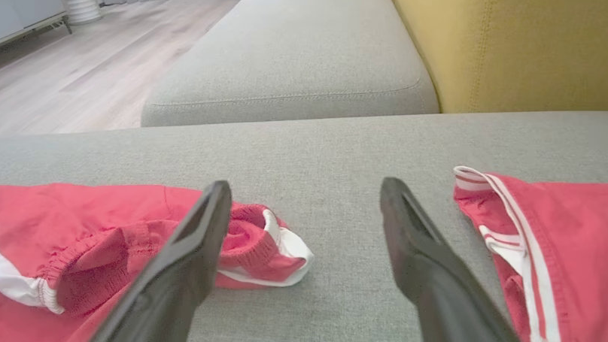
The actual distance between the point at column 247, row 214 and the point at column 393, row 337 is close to 13 cm.
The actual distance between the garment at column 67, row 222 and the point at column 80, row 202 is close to 6 cm.
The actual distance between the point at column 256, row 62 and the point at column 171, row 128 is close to 26 cm.
